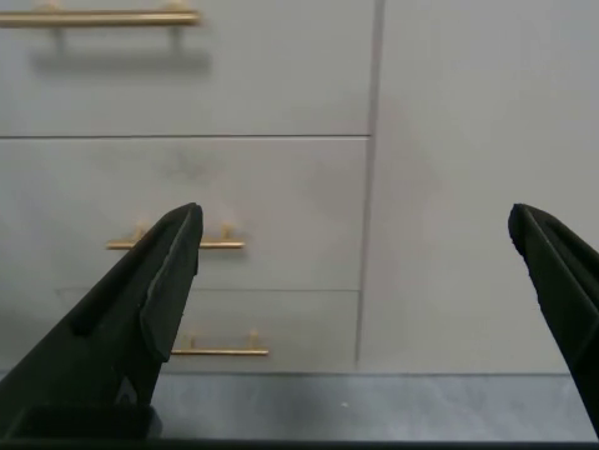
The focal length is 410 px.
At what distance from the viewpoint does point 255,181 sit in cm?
39.2

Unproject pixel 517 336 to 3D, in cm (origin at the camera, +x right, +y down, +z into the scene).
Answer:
(31.7, 16.3, 56.6)

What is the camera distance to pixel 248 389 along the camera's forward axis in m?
0.751

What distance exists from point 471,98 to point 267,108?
165mm

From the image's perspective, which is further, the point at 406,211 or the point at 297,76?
the point at 406,211

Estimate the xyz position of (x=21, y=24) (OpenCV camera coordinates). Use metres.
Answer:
(-0.186, -0.135, 0.284)

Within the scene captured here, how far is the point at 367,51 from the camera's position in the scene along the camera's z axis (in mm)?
298

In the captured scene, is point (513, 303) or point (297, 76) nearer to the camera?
point (297, 76)

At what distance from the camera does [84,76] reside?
333 millimetres

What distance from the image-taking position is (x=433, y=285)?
48.9cm

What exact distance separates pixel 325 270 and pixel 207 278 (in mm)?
145

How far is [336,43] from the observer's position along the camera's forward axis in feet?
0.970

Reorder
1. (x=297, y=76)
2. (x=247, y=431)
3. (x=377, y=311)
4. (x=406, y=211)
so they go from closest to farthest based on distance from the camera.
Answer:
(x=297, y=76) → (x=406, y=211) → (x=377, y=311) → (x=247, y=431)

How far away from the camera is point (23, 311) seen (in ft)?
1.968

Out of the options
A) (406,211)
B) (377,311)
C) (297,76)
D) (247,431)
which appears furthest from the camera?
(247,431)

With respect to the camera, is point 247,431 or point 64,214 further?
point 247,431

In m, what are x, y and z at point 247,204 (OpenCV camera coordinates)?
(-0.051, -0.020, 0.414)

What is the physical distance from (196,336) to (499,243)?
0.435m

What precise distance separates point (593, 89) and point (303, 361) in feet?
1.703

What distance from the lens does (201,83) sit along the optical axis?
328mm

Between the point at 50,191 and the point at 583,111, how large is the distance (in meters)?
0.499

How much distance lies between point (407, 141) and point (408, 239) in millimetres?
125

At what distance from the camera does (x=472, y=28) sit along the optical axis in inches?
10.97
